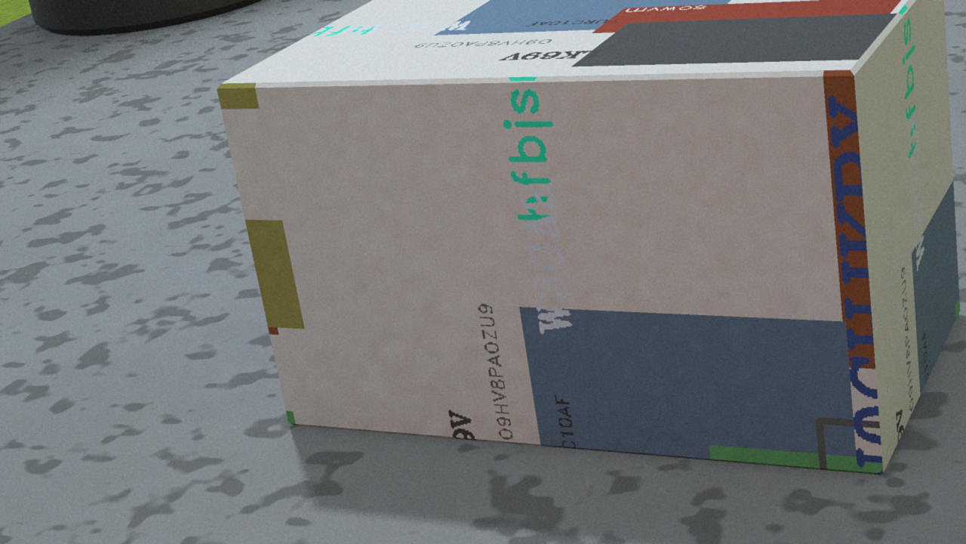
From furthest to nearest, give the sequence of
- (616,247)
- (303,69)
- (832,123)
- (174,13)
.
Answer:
(174,13)
(303,69)
(616,247)
(832,123)

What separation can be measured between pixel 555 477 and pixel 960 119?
8.47 inches

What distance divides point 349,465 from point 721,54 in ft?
0.365

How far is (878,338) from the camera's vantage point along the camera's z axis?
0.980 feet

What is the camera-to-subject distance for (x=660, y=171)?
0.986 ft

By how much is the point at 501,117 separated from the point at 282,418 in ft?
0.310

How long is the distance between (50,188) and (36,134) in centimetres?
7.5

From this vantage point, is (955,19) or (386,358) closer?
(386,358)

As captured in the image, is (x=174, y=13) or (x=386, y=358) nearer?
(x=386, y=358)

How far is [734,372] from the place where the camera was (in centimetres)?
31.0

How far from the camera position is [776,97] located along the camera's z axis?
0.937 feet

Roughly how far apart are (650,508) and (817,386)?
3.7 centimetres

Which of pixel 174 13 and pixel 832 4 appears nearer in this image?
pixel 832 4

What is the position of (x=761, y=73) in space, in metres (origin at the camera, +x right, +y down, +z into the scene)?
(0.047, -0.033, 0.286)

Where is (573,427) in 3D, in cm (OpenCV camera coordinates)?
(1.8, 3.0, 33.1)

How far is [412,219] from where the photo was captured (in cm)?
32.7

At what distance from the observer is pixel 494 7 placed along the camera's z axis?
0.360m

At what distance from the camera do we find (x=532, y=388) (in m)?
0.331

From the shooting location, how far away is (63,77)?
2.306 feet

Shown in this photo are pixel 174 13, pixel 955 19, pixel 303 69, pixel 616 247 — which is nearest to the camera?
pixel 616 247

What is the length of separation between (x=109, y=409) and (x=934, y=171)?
0.187 metres

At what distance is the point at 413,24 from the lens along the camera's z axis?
0.357 metres

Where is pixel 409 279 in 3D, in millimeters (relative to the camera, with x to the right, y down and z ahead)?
(-14, 1, 333)
